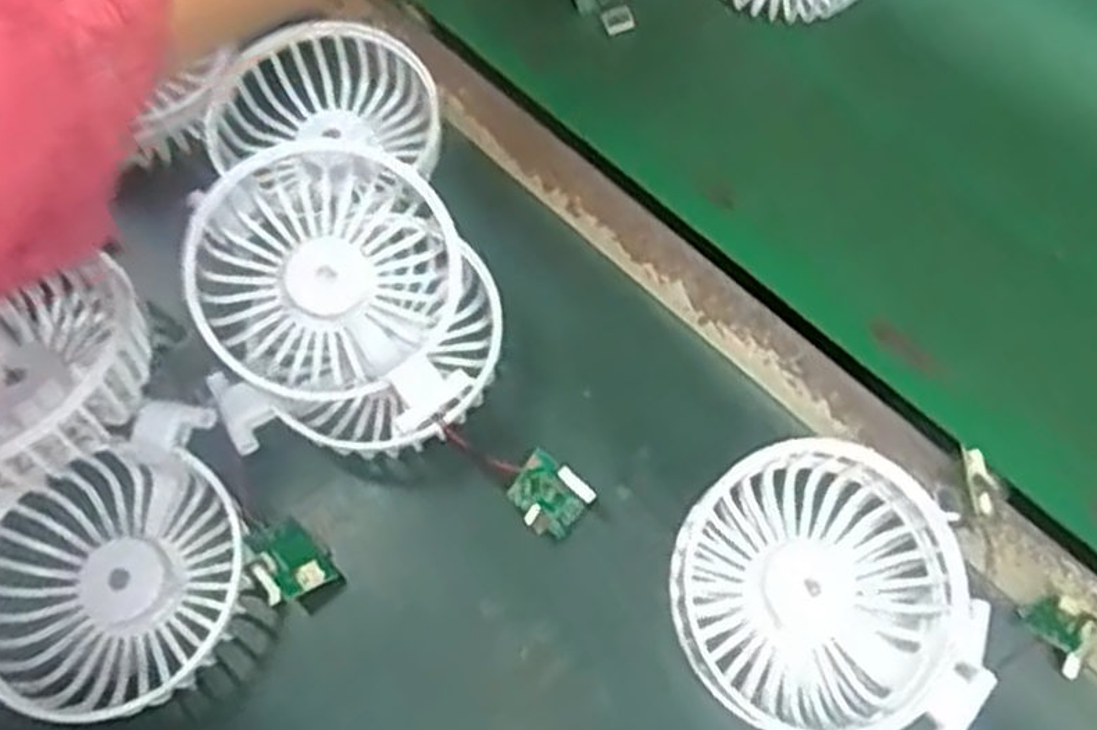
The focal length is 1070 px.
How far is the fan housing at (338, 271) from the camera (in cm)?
37.7
